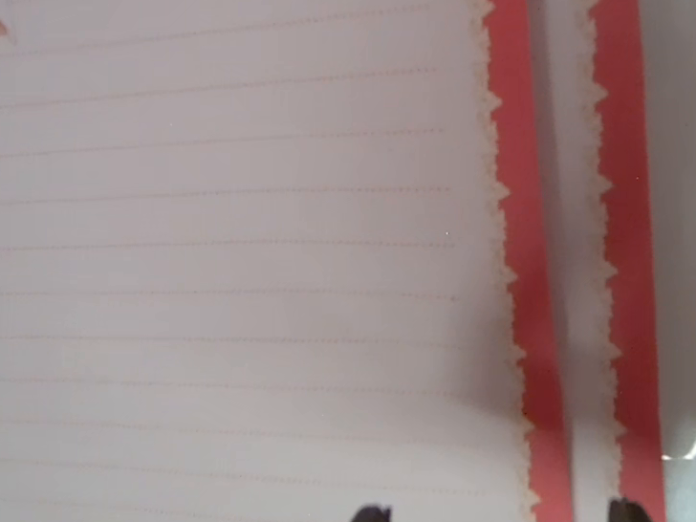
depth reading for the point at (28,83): 6 in
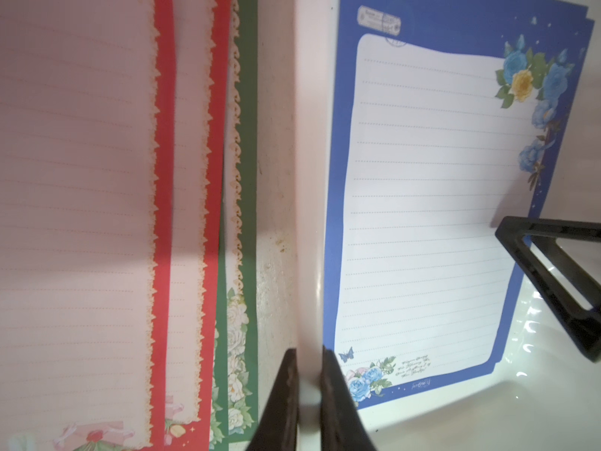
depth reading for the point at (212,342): 6 in
